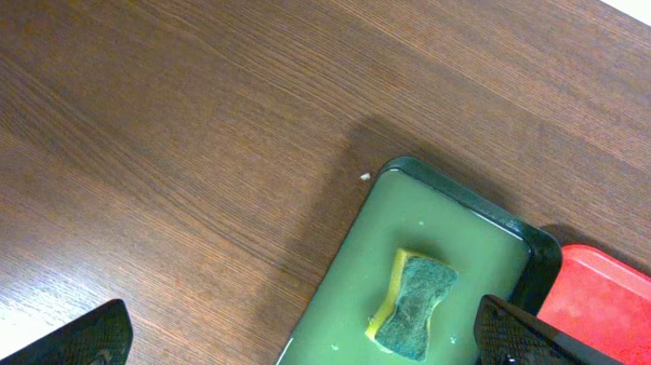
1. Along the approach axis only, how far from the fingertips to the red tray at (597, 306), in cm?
19.7
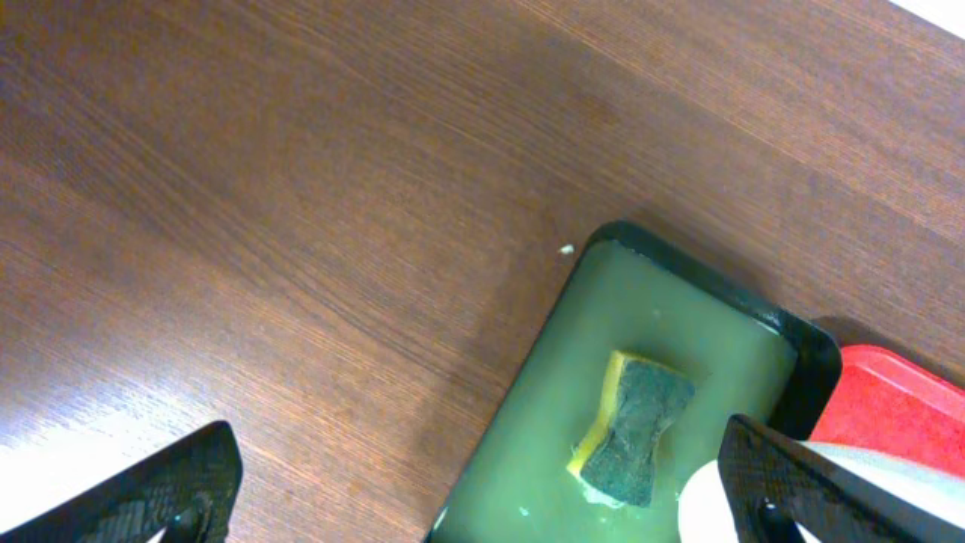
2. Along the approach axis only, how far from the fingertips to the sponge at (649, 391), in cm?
18.7
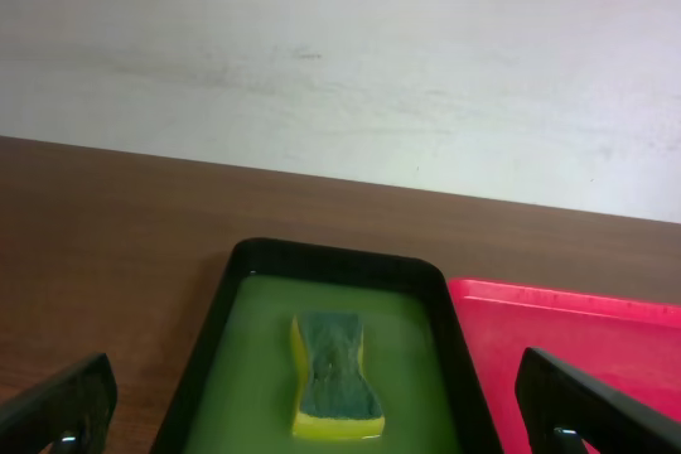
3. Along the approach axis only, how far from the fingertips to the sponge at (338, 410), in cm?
10.3
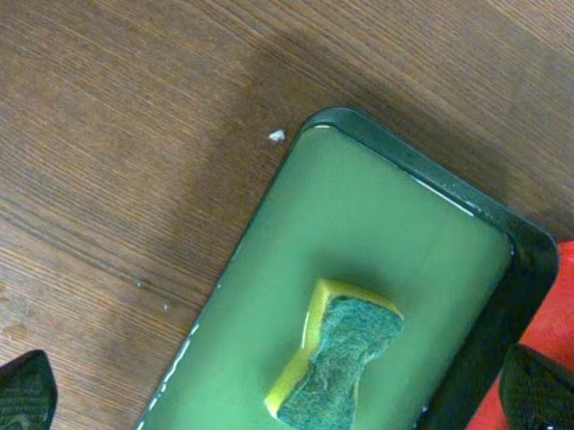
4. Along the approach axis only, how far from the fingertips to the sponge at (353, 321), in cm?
15.0
